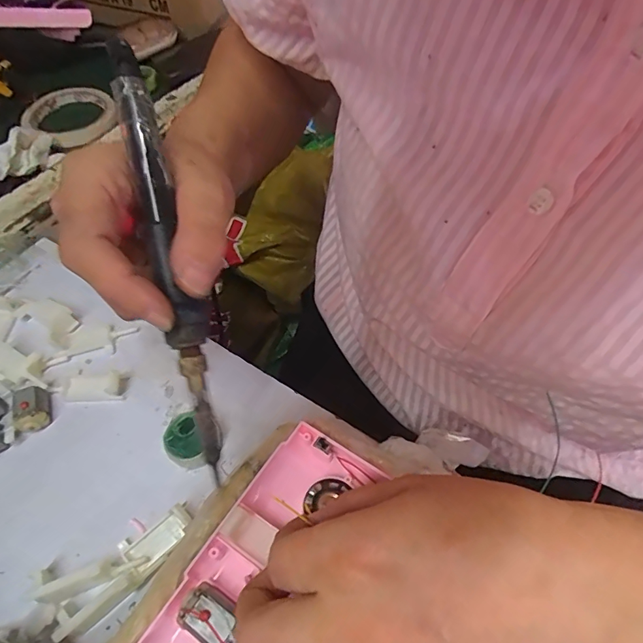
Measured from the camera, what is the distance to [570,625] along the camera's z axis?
133mm

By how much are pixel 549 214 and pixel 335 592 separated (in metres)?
0.175

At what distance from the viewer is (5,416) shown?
0.285 m

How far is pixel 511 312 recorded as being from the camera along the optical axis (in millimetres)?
208

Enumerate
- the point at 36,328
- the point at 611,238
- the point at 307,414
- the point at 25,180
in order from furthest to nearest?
the point at 25,180, the point at 36,328, the point at 307,414, the point at 611,238

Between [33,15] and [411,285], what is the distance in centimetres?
57.5

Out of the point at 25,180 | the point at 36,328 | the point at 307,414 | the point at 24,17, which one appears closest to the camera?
the point at 307,414

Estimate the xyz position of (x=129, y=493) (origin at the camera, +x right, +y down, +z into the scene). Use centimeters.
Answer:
(-11.8, 10.6, 26.0)

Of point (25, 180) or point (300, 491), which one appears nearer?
point (300, 491)

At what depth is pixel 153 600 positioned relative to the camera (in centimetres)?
19.5

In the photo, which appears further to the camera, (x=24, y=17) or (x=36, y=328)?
(x=24, y=17)

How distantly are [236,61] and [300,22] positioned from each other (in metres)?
0.080

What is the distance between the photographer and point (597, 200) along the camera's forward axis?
18.5cm

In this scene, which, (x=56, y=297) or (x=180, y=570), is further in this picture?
(x=56, y=297)

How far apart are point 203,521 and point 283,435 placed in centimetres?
6.0

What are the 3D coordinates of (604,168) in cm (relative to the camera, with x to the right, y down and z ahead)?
(11.2, -6.0, 18.1)

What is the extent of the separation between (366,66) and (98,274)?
0.160 metres

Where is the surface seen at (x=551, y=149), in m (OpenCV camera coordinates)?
(0.096, -0.071, 0.191)

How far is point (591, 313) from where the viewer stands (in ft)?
0.604

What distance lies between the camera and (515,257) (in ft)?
0.674

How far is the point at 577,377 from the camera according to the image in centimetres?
20.5

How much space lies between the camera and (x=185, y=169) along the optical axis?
205 millimetres

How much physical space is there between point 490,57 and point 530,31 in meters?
0.015
